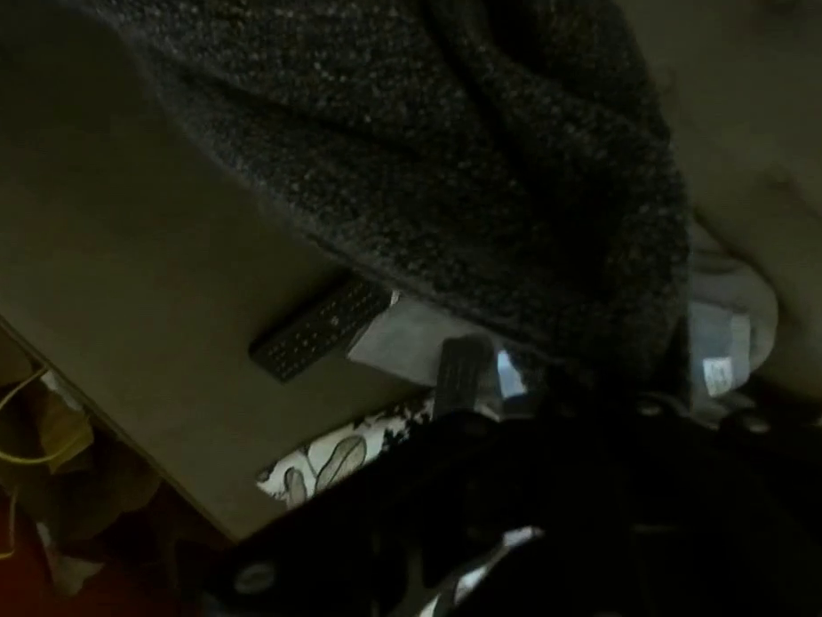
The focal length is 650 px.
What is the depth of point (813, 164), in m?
0.535
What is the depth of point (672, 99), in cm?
57.8
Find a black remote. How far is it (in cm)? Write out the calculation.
Position in the image: (317, 329)
Endpoints: (306, 303), (335, 346)
Apparent size = sqrt((335 - 306)^2 + (346 - 303)^2) = 52 px
Physical size: about 5.5 cm
Distance from the camera = focal length * physical size / apparent size = 650 * 5.5 / 52 = 68.8 cm
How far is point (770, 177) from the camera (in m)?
0.566
